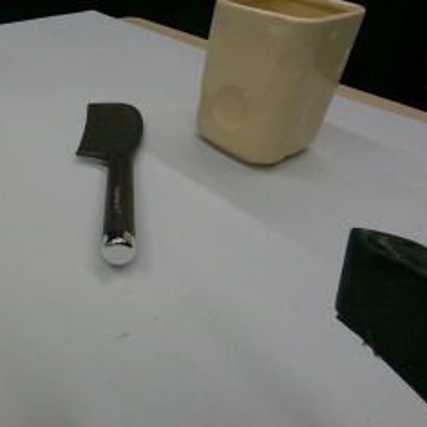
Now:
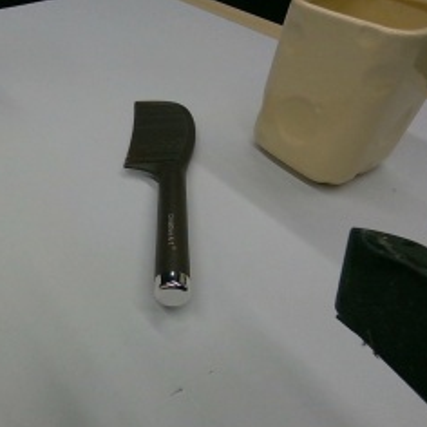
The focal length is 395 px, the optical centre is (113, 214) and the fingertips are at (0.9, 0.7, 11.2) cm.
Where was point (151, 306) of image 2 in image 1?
[99, 267]
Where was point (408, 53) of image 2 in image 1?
[311, 39]
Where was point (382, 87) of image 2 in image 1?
[295, 69]
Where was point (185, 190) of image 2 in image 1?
[132, 171]
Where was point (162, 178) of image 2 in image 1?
[111, 162]
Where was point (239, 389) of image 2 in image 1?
[182, 332]
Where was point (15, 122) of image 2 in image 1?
out of view
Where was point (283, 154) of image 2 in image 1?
[221, 140]
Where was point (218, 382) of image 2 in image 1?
[162, 327]
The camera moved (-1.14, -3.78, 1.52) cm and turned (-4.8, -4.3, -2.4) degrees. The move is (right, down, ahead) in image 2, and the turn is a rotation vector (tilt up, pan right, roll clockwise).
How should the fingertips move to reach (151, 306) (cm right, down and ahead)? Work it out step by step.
Same point in image 1: (99, 267)
Lens distortion: small
With the camera's turn undone = (99, 267) rotated by (4.8, 4.3, 2.4) degrees = (127, 234)
Parallax in y = 234 - 306 = -72 px
Pixels from centre = 234 - 214 = 20 px
Depth = (focal length * move down - pixels from centre * move ahead) / parallax = (395 * (-3.78) - 20 * 1.52) / (-72) = (-1493.1 - 30.4) / (-72) = -1523.5 / (-72) = 21.2 cm
Right of the camera = (x - centre x) * depth / focal length = (151 - 113) * 21.2 / 395 = 2.0 cm
Down from the camera = (y - centre y) * depth / focal length = (306 - 214) * 21.2 / 395 = 4.9 cm
From the fingertips = (right, down, depth) - fingertips = (2.0, 4.9, 21.2) - (0.9, 0.7, 11.2) = (1.1, 4.2, 10.0) cm
Between the fingers? no
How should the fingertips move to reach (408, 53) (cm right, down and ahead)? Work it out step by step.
Same point in image 1: (311, 39)
Lens distortion: small
With the camera's turn undone = (311, 39) rotated by (4.8, 4.3, 2.4) degrees = (368, -1)
Parallax in y = -1 - 53 = -54 px
Pixels from centre = -1 - 214 = -215 px
Depth = (focal length * move down - pixels from centre * move ahead) / parallax = (395 * (-3.78) - (-215) * 1.52) / (-54) = (-1493.1 - (-326.8)) / (-54) = -1166.3 / (-54) = 21.6 cm
Right of the camera ≈ 16.3 cm
Down from the camera ≈ -8.9 cm
From the fingertips = (right, down, depth) - fingertips = (16.3, -8.9, 21.6) - (0.9, 0.7, 11.2) = (15.4, -9.6, 10.4) cm
Between the fingers? no
